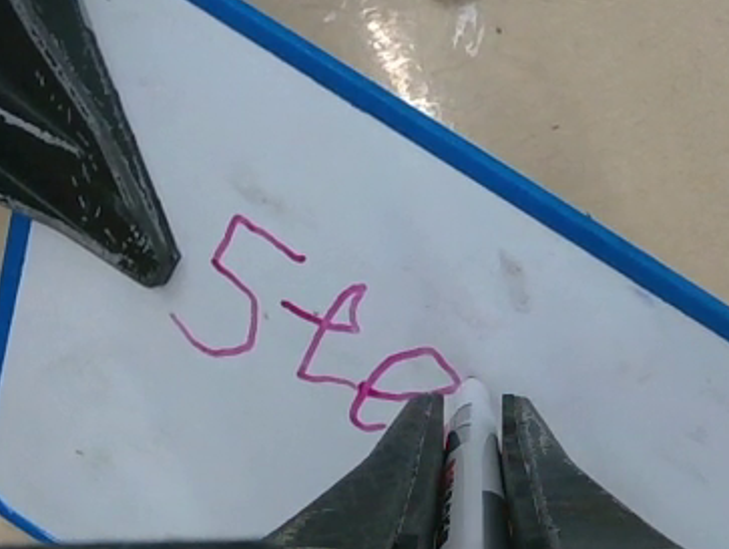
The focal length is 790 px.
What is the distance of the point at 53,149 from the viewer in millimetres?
205

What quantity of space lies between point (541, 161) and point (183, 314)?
16.3cm

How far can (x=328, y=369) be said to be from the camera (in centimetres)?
21.3

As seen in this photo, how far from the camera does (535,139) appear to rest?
1.051 feet

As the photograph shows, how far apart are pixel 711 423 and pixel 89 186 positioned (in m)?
0.161

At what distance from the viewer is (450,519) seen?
0.356 ft

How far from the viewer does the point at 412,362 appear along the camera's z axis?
0.654 feet

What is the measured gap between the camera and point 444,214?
18.0 cm

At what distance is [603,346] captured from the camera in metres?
0.176

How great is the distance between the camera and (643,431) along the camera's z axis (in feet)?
0.588

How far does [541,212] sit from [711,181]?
17.2 centimetres

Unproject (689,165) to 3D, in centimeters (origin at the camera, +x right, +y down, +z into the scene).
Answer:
(13.2, -4.5, 30.9)

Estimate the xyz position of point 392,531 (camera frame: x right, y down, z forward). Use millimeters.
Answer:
(3, 28, 86)

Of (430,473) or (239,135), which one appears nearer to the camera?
(430,473)

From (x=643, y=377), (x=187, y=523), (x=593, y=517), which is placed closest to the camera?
(x=593, y=517)

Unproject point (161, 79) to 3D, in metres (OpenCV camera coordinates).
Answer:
(-0.047, -0.045, 0.196)

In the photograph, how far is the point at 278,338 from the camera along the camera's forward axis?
21.5cm

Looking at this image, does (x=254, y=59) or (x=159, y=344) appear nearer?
(x=254, y=59)

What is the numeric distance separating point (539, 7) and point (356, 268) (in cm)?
19.1

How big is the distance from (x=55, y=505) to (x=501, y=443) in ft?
0.653

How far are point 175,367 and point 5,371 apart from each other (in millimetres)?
63

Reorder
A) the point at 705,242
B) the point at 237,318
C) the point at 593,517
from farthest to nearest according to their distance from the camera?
the point at 705,242, the point at 237,318, the point at 593,517

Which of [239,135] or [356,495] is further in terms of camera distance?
[239,135]
